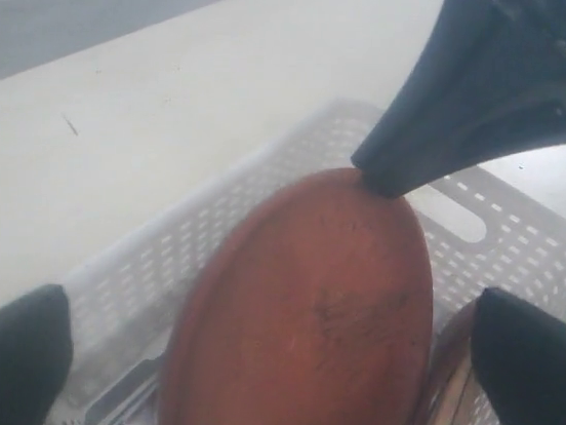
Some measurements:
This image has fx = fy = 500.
Report the depth value at point (290, 305).
=> 15.6 centimeters
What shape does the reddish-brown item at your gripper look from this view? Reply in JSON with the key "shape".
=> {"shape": "oval"}
From the camera's point of view, is the white basket seen at (158, 272) more than 70 centimeters away? Yes or no?
=> no
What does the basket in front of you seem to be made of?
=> It seems to be made of plastic.
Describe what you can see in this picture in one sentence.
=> Dark gripper fingers are around a reddish-brown, rounded object in a white perforated basket, which sits on a pale surface.
checking depth order, the spot seen at (305, 322) or point (163, 191) nearer the camera?
=> the spot seen at (305, 322)
